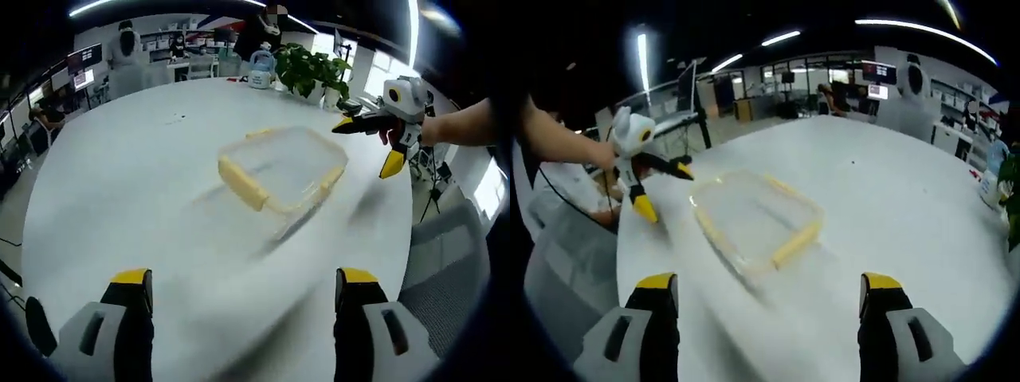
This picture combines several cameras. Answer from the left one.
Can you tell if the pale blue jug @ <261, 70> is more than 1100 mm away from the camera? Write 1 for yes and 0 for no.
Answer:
0
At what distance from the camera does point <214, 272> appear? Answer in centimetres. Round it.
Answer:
15
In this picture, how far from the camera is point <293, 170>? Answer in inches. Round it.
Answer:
11
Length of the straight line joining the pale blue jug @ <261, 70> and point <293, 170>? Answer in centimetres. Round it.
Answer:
70
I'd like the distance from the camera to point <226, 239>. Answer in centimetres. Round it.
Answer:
18
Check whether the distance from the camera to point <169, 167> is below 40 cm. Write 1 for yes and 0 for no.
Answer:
1
